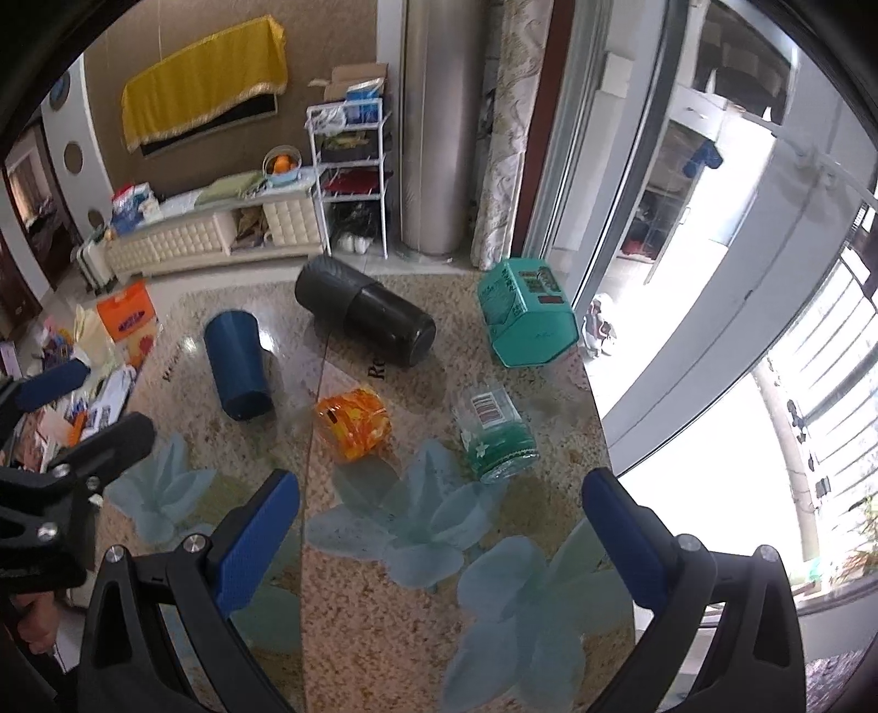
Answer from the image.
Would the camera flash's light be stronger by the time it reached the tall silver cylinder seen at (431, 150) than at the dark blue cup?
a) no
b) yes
a
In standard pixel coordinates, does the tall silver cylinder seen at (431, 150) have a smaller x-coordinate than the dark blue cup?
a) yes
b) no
b
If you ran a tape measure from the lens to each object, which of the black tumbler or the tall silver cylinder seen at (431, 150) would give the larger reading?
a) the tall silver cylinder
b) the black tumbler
a
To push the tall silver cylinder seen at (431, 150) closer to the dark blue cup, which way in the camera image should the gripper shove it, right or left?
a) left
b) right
a
